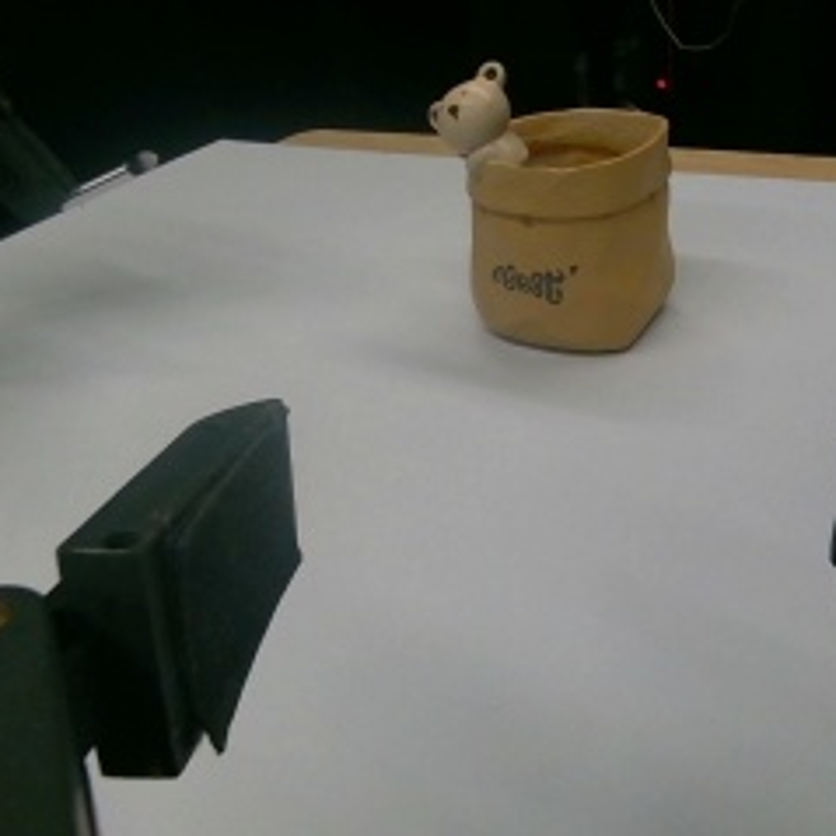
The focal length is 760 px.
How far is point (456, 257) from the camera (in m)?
0.403
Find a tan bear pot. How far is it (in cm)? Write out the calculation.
Location: (568, 257)
Edges: (475, 234), (667, 228)
Size in the image = √((667 - 475)² + (234 - 228)²) = 192 px
Actual size ≈ 7.3 cm
Distance from the camera = focal length · actual size / size in the image = 760 · 7.3 / 192 = 28.9 cm
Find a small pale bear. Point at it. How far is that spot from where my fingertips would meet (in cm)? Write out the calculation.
Where the fingertips would meet: pixel (558, 460), depth ≈ 11.2 cm
Small pale bear: pixel (466, 113), depth ≈ 26.9 cm
Ahead = object depth - fingertip depth = 26.9 - 11.2 = 15.7 cm
Right of the fingertips ≈ -2.0 cm
Down from the fingertips ≈ -11.4 cm
Distance = √(ahead² + right² + down²) = √(15.7² + (-2.0)² + (-11.4)²) = 19.5 cm
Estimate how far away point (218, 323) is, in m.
0.381
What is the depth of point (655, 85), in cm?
183.8
